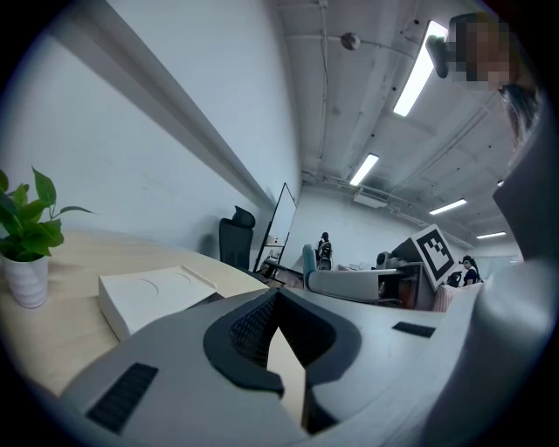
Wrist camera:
Operator: How much farther away does the spot at pixel <291, 231> sit than the spot at pixel <254, 160>?
Robot: Approximately 2.96 m
Operator: Along the viewing direction, how far away is the spot at pixel <353, 125>?
Robot: Approximately 1.96 m
Operator: For this photo, is the spot at pixel <175, 119> or the spot at pixel <206, 251> closer to the camera?
Robot: The spot at pixel <175, 119>
Operator: what is distance between the spot at pixel <291, 231> and the spot at pixel <353, 125>
Robot: Approximately 3.24 m
Operator: So how far away from us is the spot at pixel <304, 126> in this picture?
Robot: Approximately 2.22 m
